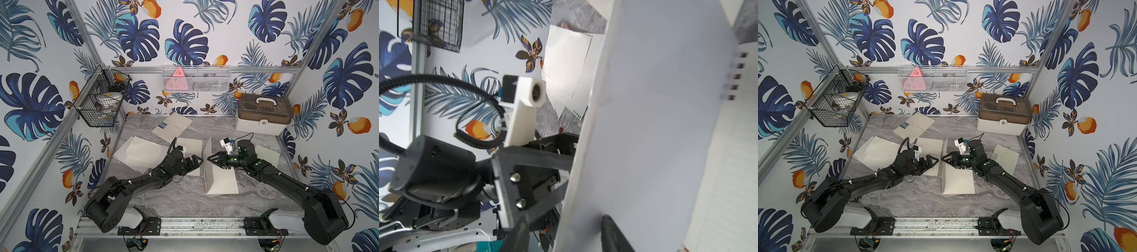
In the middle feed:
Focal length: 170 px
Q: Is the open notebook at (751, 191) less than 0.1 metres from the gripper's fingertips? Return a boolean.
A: false
